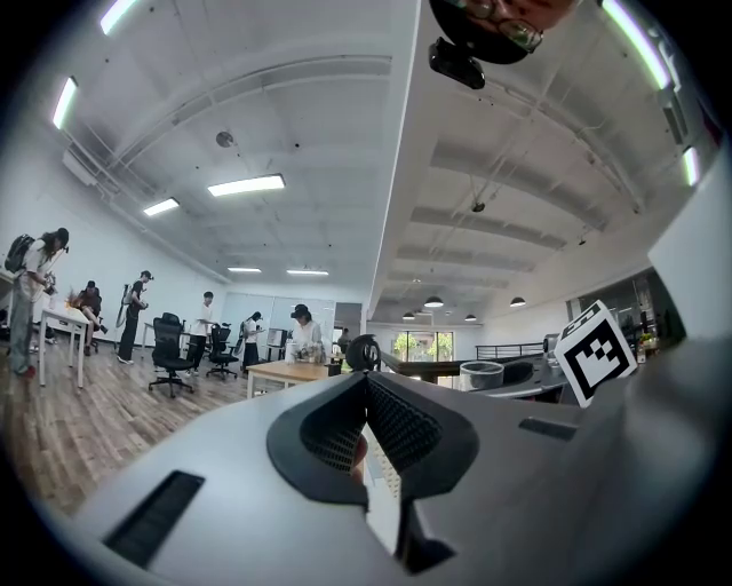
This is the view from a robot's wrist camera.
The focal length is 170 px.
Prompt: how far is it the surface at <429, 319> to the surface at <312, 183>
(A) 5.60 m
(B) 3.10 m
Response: A

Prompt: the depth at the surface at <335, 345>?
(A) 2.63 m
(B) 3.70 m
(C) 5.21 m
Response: C

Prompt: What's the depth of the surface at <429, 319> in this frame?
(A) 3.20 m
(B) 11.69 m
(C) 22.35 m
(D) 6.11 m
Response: D

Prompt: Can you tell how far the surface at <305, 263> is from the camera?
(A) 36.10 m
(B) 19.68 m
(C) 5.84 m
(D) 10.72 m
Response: C

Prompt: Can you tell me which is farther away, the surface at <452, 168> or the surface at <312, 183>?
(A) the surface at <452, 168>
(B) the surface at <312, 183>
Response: B

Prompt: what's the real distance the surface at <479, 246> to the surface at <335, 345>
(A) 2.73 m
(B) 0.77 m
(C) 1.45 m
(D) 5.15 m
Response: D

